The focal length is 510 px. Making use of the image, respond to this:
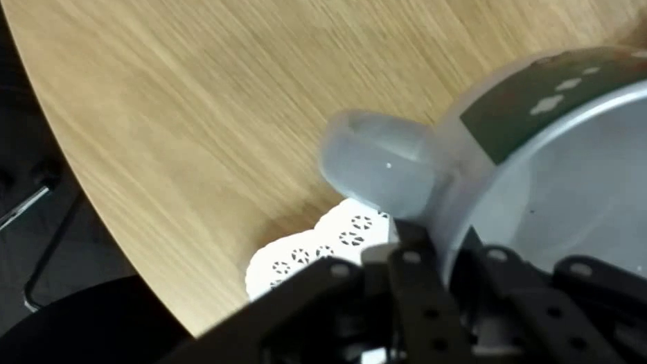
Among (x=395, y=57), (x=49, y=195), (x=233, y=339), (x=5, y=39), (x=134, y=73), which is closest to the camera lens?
(x=233, y=339)

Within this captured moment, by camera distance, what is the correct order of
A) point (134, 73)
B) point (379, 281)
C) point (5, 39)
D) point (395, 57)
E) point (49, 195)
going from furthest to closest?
1. point (49, 195)
2. point (5, 39)
3. point (134, 73)
4. point (395, 57)
5. point (379, 281)

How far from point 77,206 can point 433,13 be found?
3.243ft

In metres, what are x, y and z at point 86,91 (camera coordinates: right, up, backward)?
(-0.127, 0.048, -0.274)

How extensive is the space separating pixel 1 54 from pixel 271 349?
124.9 cm

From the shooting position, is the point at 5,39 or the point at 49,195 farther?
the point at 49,195

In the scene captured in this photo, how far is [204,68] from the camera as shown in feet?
0.85

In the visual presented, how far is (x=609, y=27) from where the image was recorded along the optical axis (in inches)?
8.77

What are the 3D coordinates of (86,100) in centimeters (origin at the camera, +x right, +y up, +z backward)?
(-12.9, 4.4, -27.7)

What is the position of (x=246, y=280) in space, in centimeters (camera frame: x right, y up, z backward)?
(-5.0, -6.4, -33.3)

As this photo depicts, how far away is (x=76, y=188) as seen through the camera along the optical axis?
1.26 metres

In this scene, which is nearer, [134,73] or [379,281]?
[379,281]

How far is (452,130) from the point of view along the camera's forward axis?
5.98 inches

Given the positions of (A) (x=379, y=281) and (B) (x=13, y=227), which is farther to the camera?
(B) (x=13, y=227)

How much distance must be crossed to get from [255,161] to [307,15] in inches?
3.43

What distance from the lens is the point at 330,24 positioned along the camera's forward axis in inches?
9.37

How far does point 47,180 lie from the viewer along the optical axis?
120.7 centimetres

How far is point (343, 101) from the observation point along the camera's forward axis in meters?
0.26

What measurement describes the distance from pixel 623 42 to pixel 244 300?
264 millimetres

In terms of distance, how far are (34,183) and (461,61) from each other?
4.118ft

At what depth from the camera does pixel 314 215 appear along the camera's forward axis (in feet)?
0.98

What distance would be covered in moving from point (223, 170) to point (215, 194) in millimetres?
18

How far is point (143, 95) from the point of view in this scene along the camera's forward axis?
0.27 m
